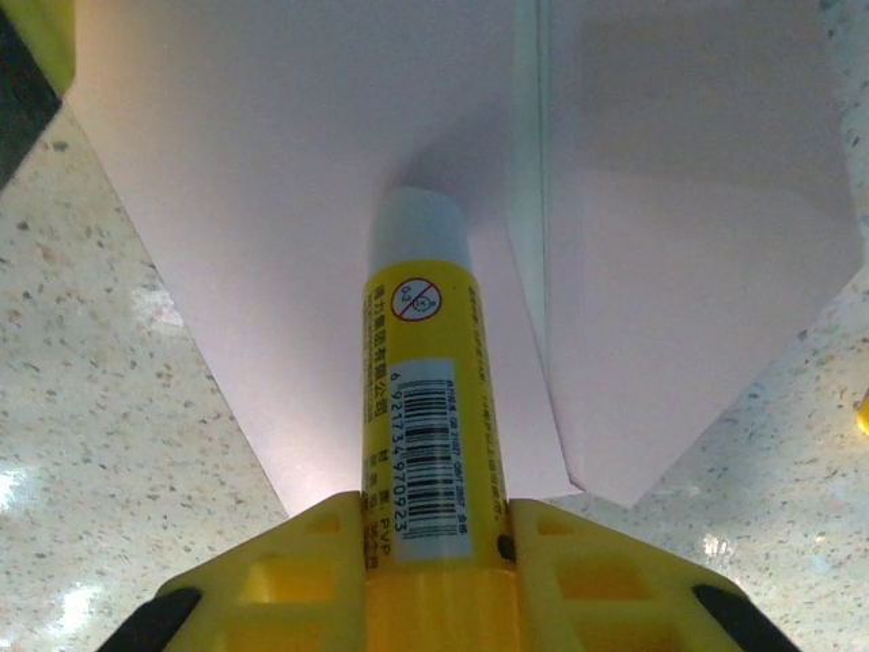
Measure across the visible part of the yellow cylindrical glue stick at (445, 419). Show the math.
Actual size ≈ 2.3 cm
Edges: (366, 422), (494, 418)
Apparent size = √((494 − 366)² + (422 − 418)²) = 128 px
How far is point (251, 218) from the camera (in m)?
0.131
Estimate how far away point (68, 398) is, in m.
0.167
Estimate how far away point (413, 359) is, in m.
0.094
